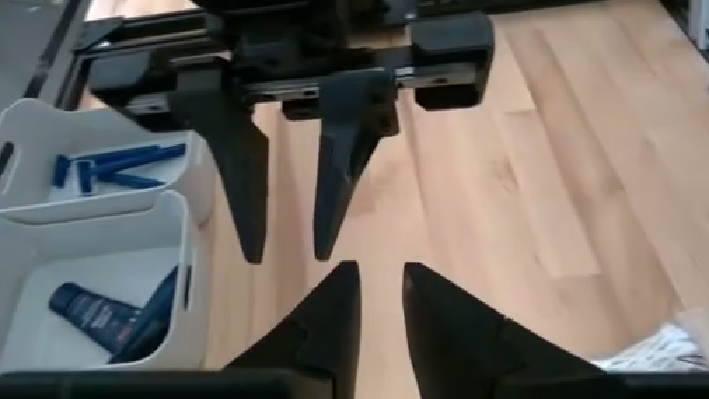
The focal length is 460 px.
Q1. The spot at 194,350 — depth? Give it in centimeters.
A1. Approximately 34.3 cm.

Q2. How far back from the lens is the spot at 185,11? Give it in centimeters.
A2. Approximately 60.3 cm.

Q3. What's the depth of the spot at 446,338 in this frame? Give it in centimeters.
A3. Approximately 7.3 cm.

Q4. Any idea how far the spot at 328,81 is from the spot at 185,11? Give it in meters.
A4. Approximately 0.510 m.

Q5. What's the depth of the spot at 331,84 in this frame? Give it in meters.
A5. Approximately 0.188 m.

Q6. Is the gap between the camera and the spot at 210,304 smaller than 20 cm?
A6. No.

